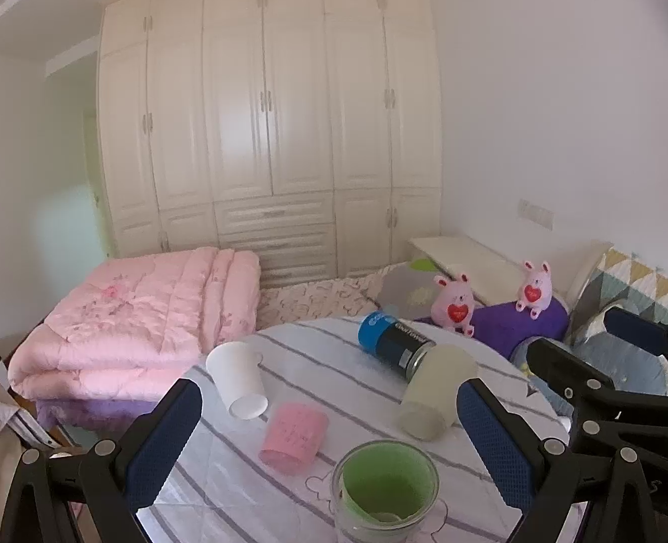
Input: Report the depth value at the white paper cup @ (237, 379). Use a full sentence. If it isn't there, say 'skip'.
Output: From where the picture was taken, the white paper cup @ (237, 379) is about 0.34 meters away.
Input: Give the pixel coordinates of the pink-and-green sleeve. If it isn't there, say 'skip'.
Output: skip
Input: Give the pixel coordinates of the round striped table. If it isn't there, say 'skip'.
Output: (254, 524)
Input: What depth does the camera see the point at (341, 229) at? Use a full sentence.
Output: The estimated depth of the point at (341, 229) from the camera is 2.07 meters.
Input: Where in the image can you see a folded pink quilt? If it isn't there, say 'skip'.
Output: (133, 323)
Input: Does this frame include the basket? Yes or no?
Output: No
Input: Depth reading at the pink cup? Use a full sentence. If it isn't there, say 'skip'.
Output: The pink cup sits 0.27 meters from the camera.
